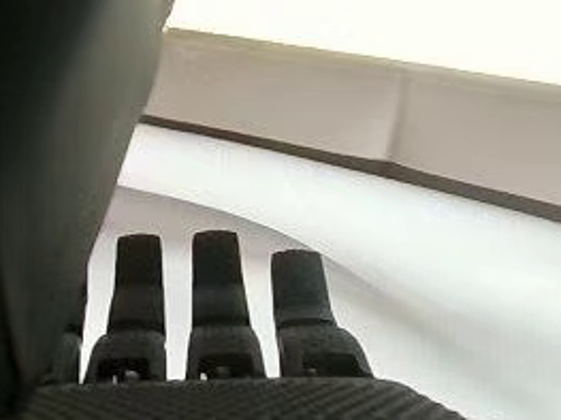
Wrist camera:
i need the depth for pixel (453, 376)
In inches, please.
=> ~14.1 in
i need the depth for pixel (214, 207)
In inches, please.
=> ~16.0 in
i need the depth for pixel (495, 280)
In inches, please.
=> ~15.5 in
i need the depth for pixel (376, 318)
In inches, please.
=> ~14.6 in
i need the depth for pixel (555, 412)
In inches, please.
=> ~14.0 in
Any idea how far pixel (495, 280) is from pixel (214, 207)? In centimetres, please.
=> ~16.1 cm
